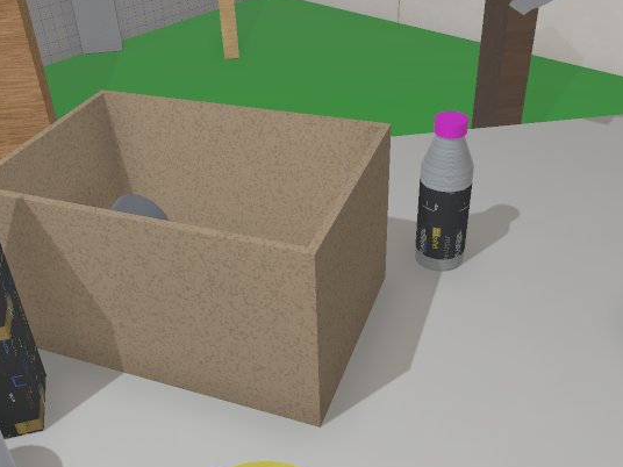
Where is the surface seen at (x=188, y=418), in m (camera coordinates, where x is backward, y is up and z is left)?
(-0.560, -0.151, 0.100)

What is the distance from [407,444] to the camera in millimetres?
536

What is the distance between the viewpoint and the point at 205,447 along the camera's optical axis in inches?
21.11

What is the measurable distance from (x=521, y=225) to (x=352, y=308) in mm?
277

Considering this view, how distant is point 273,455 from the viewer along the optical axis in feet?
1.735

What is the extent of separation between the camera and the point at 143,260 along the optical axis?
1.685 ft

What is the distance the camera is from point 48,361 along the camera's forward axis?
24.27 inches

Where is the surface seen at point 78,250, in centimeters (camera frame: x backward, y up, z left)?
(-53.3, -1.3, 18.2)

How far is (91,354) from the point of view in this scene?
606mm

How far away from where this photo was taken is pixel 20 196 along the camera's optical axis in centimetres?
52.6

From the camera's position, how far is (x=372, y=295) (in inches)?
25.90

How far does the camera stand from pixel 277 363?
20.68 inches

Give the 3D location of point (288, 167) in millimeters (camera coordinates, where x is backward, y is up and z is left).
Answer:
(-660, 63, 22)
